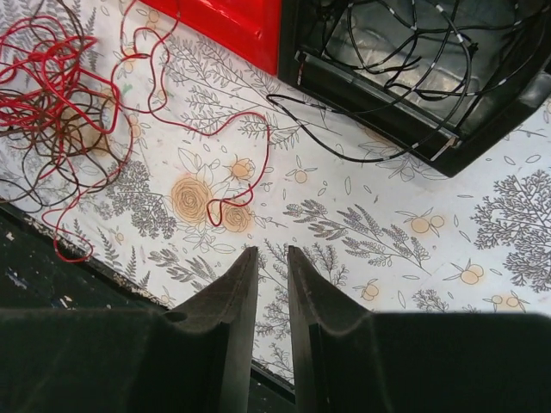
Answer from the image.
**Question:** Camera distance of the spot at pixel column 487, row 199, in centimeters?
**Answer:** 21.2 centimeters.

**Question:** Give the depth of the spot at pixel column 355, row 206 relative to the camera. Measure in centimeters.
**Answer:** 24.1 centimeters.

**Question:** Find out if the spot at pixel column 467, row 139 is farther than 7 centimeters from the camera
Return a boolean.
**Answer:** True

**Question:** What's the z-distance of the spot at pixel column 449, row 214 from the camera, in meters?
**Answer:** 0.222 meters.

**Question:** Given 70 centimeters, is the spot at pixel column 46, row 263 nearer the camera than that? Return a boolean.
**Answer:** True

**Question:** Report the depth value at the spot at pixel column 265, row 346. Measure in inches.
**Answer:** 11.5 inches.

